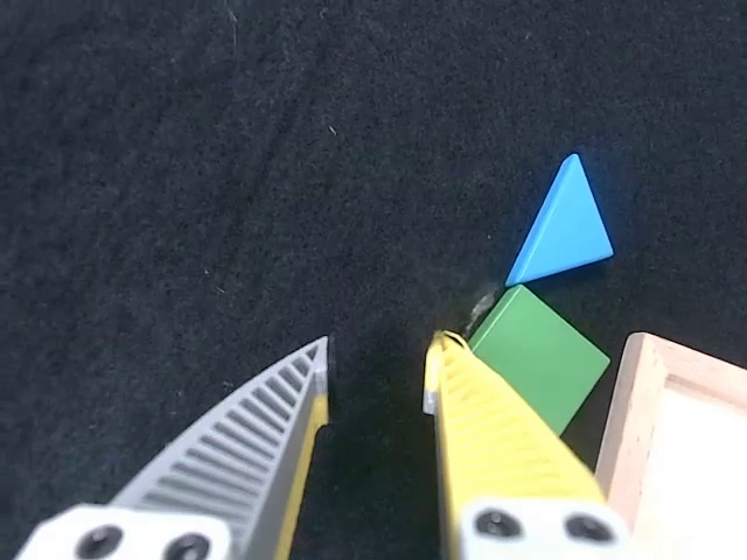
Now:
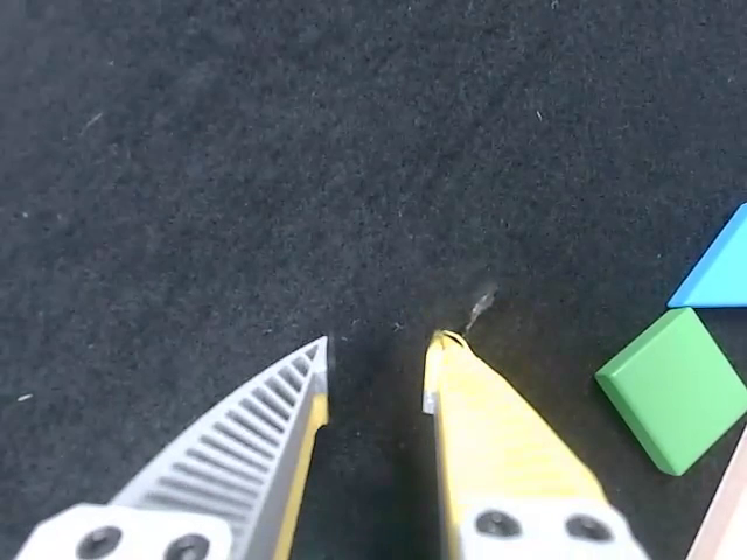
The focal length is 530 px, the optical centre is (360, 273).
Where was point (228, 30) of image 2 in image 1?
out of view
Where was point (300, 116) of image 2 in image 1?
[87, 197]
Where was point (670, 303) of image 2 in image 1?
[507, 282]
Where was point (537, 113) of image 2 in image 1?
[333, 128]
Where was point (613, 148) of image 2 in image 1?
[419, 142]
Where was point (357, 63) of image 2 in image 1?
[135, 128]
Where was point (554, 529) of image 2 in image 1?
on the gripper
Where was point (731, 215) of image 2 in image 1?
[554, 175]
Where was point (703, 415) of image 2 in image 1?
[560, 386]
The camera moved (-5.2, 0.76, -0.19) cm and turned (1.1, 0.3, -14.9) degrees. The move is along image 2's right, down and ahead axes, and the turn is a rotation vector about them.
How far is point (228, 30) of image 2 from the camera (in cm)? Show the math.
In image 1: out of view, so can't triangulate
Depth ≈ 15.0 cm
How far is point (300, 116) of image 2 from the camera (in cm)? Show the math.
In image 1: (87, 197)
Lens distortion: small
With the camera's turn undone = (87, 197) rotated by (-1.1, -0.3, 14.9) degrees = (112, 139)
Disparity in x = 112 - 300 = -188 px
Pixels from centre = 112 - 360 = -248 px
Depth = (focal length × move right - pixels from centre × move ahead) / disparity = (530 × (-5.2) - (-248) × (-0.19)) / (-188) = (-2756 - 47.12) / (-188) = -2803.12 / (-188) = 14.9 cm
